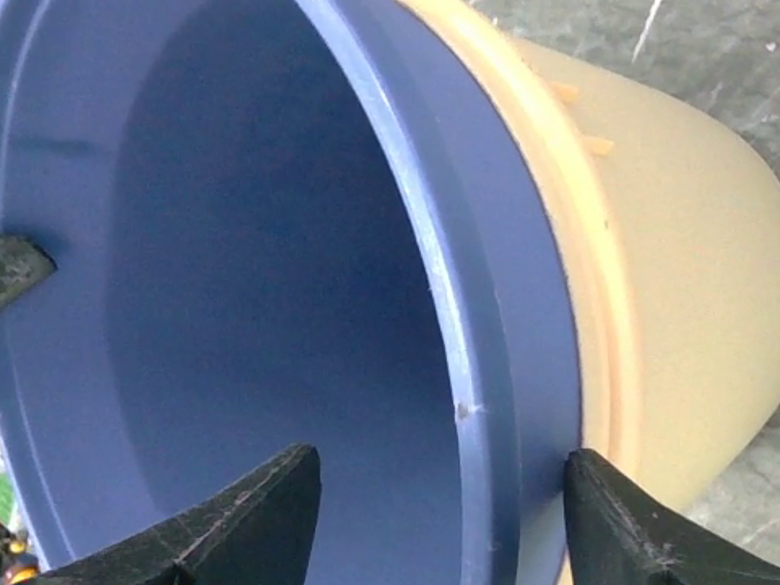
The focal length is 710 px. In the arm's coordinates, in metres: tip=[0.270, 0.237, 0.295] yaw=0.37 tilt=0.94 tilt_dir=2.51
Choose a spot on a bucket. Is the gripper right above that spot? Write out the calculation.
Bucket: pixel (429, 257)
Going straight down, the gripper lands at: (778, 353)
Error right in the image ≈ 0.013 m, ignoring height (the point only appears left of the landing spot because of the viewpoint)
Error up in the image ≈ 0.042 m
Image right, in the arm's axes = (cos(yaw), sin(yaw)) = (cos(0.37), sin(0.37)) = (0.932, 0.362)
Image up, in the arm's axes = (-sin(yaw), cos(yaw)) = (-0.362, 0.932)
Move = error right × image right + error up × image up = 0.013 × (0.932, 0.362) + 0.042 × (-0.362, 0.932) = (-0.003, 0.044) m
New position = tip + move = (0.270, 0.237) + (-0.003, 0.044) = (0.267, 0.281) m
Length of the move = √((-0.003)² + 0.044²) = 0.044 m
Lined up (within 0.02 m)? 0.044 ≥ 0.02, so no
